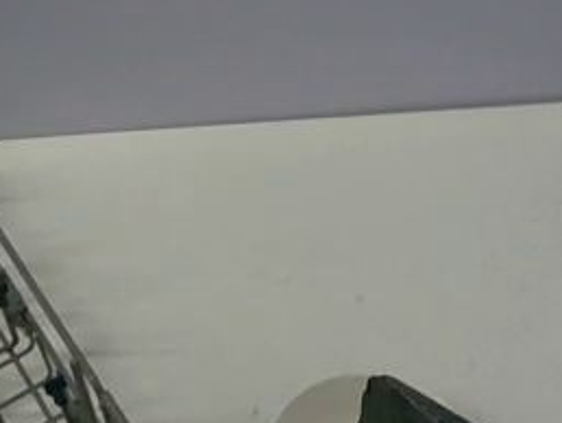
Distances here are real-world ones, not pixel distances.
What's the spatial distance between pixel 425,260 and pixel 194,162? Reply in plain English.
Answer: Pixel 194,162 lies at a distance from pixel 425,260 of about 20.9 cm.
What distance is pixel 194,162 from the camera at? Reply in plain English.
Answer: The camera sees pixel 194,162 at a depth of 72.9 cm.
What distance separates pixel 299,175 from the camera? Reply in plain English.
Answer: Pixel 299,175 has a depth from the camera of 71.7 cm.
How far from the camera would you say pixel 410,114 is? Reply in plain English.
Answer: Looking through the camera, pixel 410,114 is about 76.8 cm away.
